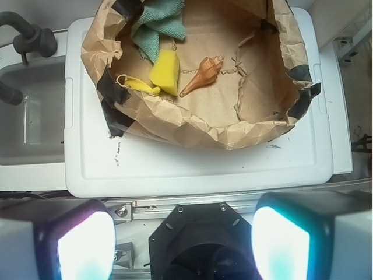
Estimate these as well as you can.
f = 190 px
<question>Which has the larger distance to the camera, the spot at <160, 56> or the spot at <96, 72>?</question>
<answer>spot at <160, 56></answer>
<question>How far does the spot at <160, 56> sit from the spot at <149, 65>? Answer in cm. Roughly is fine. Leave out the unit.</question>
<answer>4</answer>
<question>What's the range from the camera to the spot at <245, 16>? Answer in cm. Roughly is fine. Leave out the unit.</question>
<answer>30</answer>
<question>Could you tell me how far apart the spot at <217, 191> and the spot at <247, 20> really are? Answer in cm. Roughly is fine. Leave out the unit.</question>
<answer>28</answer>
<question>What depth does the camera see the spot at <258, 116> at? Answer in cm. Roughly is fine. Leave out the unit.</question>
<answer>30</answer>
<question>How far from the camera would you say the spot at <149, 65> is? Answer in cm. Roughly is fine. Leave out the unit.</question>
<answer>31</answer>
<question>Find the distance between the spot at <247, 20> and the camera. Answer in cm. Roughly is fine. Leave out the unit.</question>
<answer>30</answer>
